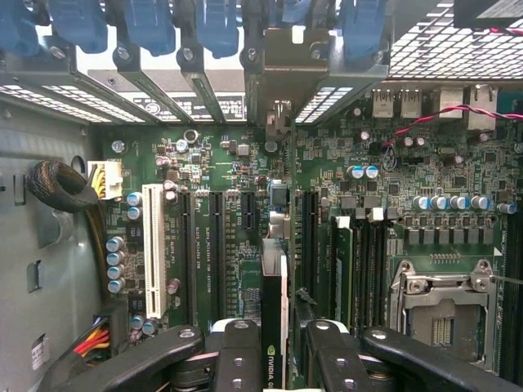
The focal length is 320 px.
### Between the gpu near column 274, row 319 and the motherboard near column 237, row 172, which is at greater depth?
the motherboard

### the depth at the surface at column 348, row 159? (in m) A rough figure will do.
approximately 0.22 m

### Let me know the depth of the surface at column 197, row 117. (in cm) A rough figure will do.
approximately 19 cm

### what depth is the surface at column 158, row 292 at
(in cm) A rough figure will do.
approximately 21 cm

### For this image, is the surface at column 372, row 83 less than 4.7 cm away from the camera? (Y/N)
N

